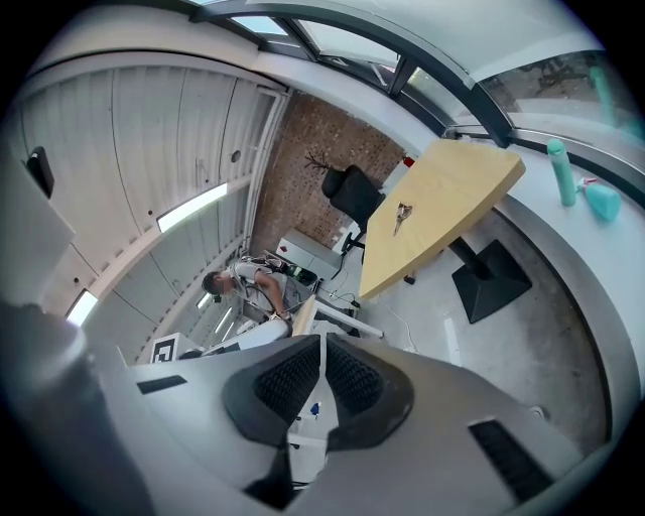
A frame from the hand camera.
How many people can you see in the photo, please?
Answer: Just one person.
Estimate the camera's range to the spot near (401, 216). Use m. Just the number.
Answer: 0.53
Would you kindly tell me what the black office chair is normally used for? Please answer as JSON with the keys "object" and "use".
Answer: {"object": "office chair", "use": "sitting on, usually while working at a desk"}
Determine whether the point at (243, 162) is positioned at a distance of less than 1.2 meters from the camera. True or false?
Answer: false
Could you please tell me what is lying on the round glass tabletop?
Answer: The tabletop is actually angular and wooden-looking.
